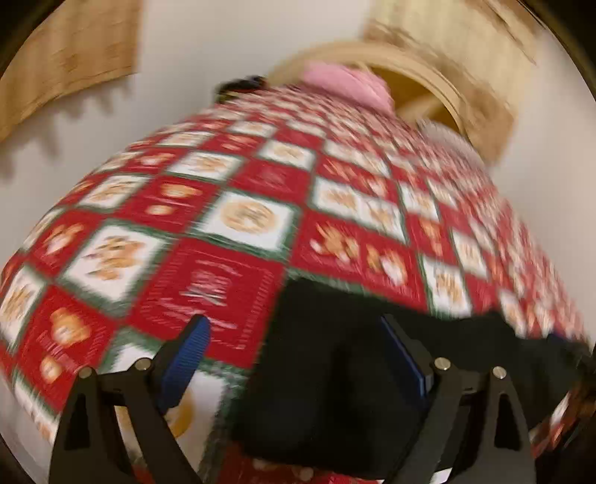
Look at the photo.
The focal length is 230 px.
So how far away from us is pixel (200, 77) in this picture in centimeters? Digits only.
124.1
Need the farther of pixel (206, 227) and pixel (192, 298) from the camera.
pixel (206, 227)
How far off is pixel (441, 309) from whoever took this picture in centimeters? Digits only.
20.5
How do pixel (301, 104) and pixel (284, 426) compare, which is closer to the camera?
pixel (284, 426)
